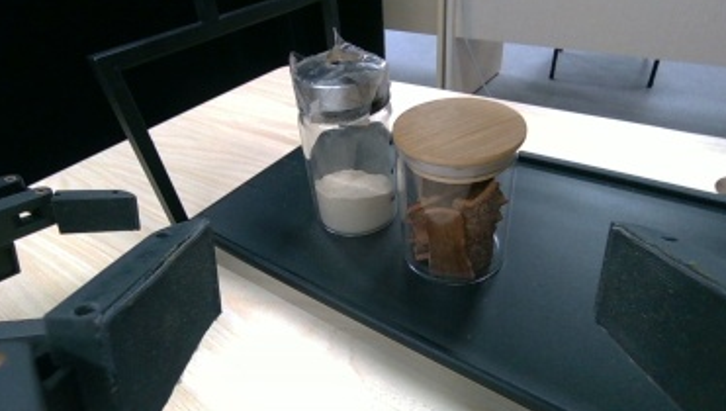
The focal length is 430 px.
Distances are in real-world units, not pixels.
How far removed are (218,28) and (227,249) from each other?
0.15 m

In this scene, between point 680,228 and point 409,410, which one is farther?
point 680,228

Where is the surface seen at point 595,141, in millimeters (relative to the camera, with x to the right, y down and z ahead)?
(212, -58, 384)

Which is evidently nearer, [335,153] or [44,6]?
[335,153]

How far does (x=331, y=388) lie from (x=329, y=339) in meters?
0.03

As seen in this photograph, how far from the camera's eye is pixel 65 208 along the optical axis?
0.730ft

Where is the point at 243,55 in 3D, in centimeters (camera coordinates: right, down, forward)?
(-31.0, -38.9, 110.6)

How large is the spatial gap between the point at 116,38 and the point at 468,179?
2.884 feet

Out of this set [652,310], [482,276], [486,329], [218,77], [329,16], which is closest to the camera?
[652,310]

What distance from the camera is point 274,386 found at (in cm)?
21.7

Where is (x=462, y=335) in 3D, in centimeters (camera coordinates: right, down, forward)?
(5.2, 6.8, 22.2)

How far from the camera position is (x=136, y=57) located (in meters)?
0.24

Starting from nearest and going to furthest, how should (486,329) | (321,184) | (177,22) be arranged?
(486,329), (321,184), (177,22)

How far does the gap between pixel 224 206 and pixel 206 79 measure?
0.81 m

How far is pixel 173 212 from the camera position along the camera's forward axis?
295 mm

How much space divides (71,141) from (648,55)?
5.347ft

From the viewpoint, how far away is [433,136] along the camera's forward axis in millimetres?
213

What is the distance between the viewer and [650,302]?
0.08m

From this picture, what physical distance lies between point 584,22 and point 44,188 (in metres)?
1.61

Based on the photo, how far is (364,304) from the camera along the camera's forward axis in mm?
244

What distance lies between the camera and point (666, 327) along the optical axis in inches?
3.00

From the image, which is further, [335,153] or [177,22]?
[177,22]

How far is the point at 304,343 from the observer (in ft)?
0.78
